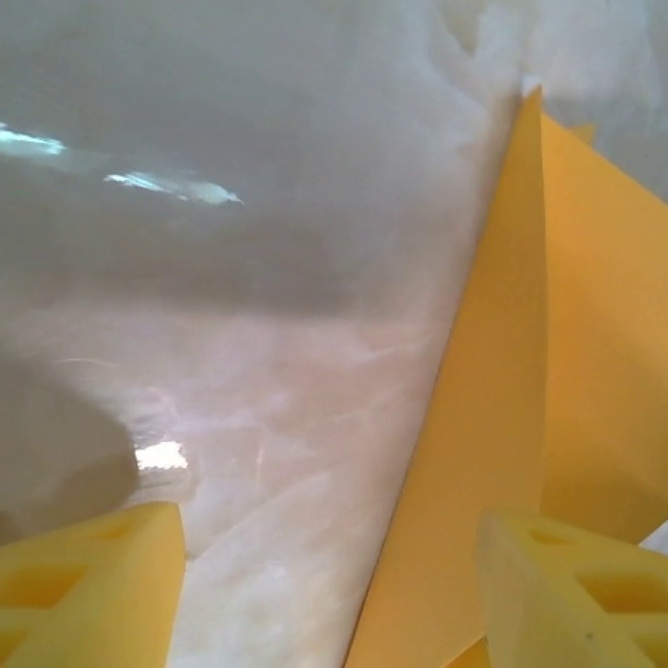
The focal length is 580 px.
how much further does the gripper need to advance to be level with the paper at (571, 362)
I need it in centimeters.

6.9 centimeters

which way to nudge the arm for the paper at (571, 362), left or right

right

